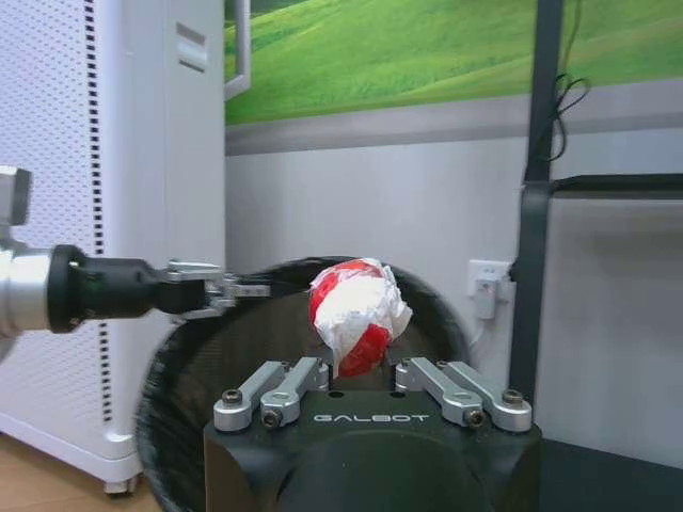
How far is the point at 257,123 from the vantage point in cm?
114.7

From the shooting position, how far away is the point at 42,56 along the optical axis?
0.705 m

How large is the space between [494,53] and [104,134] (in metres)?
0.758

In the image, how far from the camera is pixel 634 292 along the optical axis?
2.567 ft

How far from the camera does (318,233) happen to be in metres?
1.094

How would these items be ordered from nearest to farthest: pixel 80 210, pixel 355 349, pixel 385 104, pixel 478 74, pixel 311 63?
pixel 355 349
pixel 80 210
pixel 478 74
pixel 385 104
pixel 311 63

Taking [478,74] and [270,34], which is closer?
[478,74]

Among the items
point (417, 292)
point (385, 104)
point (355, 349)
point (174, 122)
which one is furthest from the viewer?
point (385, 104)

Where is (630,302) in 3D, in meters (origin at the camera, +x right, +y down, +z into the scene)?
(0.558, 0.081, 0.787)

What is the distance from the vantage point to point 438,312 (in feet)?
1.072

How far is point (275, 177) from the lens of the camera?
1.139 meters

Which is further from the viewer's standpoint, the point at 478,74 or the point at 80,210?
the point at 478,74

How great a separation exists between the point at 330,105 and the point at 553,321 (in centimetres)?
71.5

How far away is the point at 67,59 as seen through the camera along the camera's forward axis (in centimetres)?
67.5

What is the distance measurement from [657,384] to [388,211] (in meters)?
0.631

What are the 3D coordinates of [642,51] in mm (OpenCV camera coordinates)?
(549, -374, 743)

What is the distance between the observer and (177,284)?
357mm

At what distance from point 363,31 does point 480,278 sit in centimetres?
63.8

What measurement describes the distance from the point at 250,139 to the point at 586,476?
107.9 cm

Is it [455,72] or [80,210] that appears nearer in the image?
[80,210]

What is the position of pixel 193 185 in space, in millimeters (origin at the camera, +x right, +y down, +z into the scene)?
(-282, -149, 827)

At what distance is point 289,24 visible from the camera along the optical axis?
3.519 ft

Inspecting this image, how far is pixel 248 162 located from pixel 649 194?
92.6 centimetres
